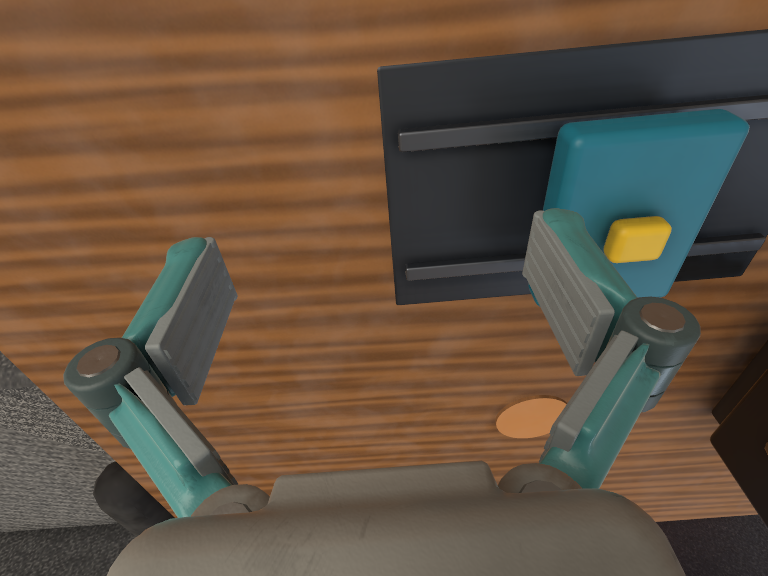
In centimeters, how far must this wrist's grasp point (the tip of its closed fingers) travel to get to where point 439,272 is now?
17.9

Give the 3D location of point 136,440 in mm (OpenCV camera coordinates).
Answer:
(-50, 31, 86)

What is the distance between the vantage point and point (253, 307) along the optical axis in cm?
33.9

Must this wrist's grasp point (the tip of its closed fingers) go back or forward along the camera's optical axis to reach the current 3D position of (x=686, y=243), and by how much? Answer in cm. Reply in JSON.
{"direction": "forward", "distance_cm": 11.8}

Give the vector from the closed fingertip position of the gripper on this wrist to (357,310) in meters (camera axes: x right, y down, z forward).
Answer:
(-0.019, 0.029, 0.210)

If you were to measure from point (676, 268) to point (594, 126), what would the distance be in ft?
0.378

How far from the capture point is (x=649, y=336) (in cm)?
8.7

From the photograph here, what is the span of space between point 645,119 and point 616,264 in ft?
0.279

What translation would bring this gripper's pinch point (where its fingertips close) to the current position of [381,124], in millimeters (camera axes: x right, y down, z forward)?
(1, -85, 111)

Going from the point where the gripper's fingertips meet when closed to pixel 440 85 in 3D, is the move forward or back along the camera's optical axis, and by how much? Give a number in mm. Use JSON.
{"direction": "forward", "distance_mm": 97}

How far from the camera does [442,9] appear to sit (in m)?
0.210

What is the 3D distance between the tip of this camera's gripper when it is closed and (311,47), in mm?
145

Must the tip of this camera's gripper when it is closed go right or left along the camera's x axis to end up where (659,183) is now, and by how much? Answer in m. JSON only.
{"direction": "right", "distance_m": 0.150}

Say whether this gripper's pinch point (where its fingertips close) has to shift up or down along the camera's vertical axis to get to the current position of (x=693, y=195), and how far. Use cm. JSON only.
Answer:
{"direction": "up", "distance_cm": 4.0}

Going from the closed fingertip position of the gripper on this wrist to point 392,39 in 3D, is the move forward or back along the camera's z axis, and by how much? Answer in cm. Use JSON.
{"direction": "forward", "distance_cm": 8.2}

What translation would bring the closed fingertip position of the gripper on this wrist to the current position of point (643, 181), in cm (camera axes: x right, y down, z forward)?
(14.1, -4.6, 8.9)

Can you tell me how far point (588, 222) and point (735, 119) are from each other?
0.265 ft

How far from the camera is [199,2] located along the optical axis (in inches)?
8.04

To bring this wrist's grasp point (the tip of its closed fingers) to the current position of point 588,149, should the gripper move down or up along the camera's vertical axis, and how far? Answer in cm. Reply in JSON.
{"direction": "up", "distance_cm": 5.8}

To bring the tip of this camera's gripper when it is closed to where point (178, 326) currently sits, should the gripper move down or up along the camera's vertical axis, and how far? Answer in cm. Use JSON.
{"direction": "down", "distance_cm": 2.0}
